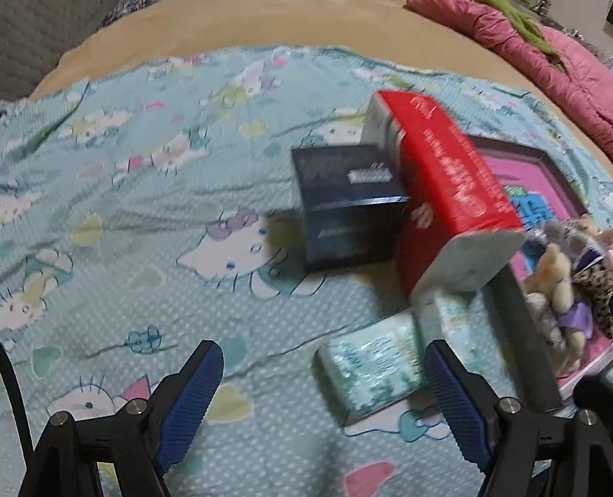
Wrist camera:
1. Tell me how far into the scene the point at 309,205 sits, measured from the camera. I need it in centimeters. No need to be exact. Return JSON.
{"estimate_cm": 19}
2. Estimate how far from the lens the point at 226,190 is. I need it in centimeters. No need to be exact. Return JSON.
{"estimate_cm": 27}
3. I want to know how far the point at 203,73 is from the point at 354,419. I need it in centimeters. No need to be exact. Return JSON.
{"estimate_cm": 49}
4. The point at 218,28 or the point at 203,73: which one is nearer the camera? Return JSON.
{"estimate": "point at 203,73"}
5. Is the point at 310,118 less than 20 cm from the camera? Return JSON.
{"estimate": false}
